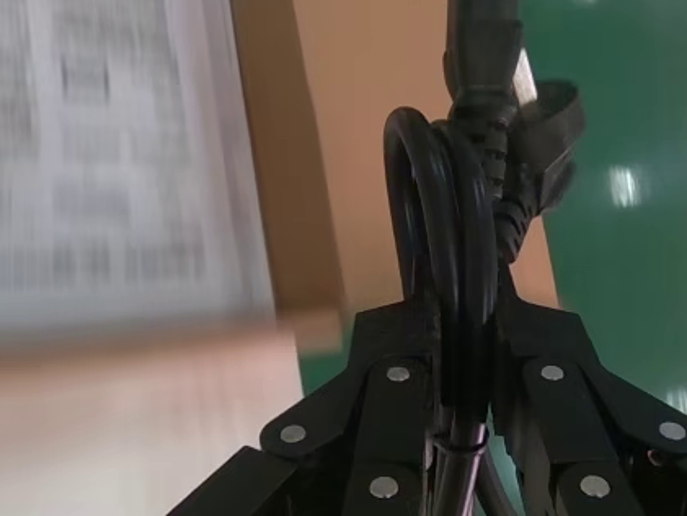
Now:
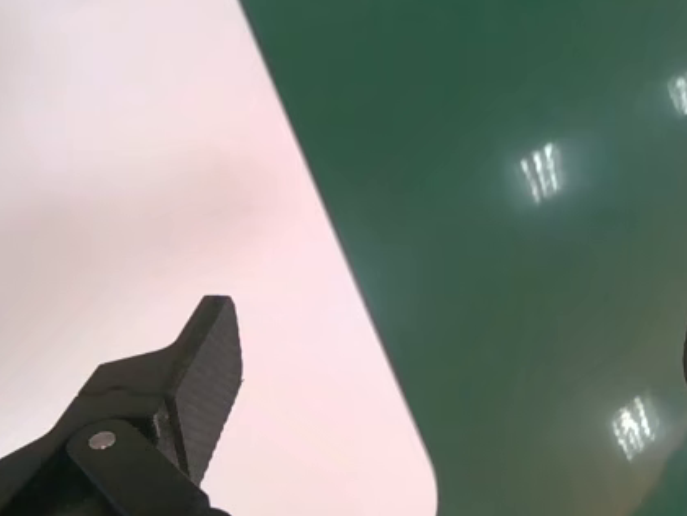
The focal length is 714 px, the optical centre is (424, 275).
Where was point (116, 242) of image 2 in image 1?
out of view
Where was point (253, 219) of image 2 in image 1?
out of view
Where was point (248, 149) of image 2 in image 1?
out of view
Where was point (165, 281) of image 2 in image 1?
out of view
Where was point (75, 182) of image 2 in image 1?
out of view
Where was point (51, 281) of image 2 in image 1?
out of view
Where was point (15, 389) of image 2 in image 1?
out of view
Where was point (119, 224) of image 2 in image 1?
out of view
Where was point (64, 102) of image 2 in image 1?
out of view
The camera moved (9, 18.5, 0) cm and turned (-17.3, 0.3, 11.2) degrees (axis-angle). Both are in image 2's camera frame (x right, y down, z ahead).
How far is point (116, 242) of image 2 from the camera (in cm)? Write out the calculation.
In image 1: out of view, so can't triangulate
Depth by eye: about 32.8 cm
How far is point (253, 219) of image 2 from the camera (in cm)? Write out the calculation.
In image 1: out of view, so can't triangulate
Depth by eye: about 37.3 cm
